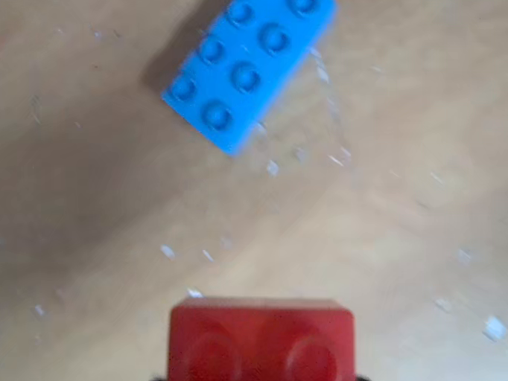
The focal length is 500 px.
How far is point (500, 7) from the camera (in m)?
0.189
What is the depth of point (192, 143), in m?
0.195
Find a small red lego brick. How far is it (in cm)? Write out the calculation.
Pixel: (258, 356)
Opposite edges: (168, 358), (353, 360)
Apparent size = sqrt((353 - 168)^2 + (360 - 358)^2) = 185 px
Actual size ≈ 3.1 cm
Distance = focal length * actual size / apparent size = 500 * 3.1 / 185 = 8.4 cm
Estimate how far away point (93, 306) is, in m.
0.193
